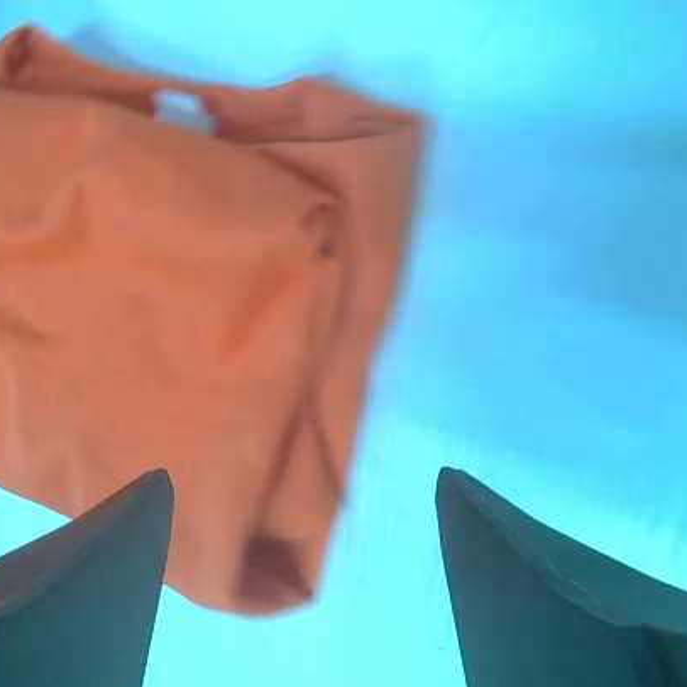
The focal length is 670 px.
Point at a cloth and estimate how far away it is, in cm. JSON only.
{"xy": [180, 291], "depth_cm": 25.8}
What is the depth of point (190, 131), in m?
0.25
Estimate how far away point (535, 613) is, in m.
0.09
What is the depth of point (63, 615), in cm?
8.6
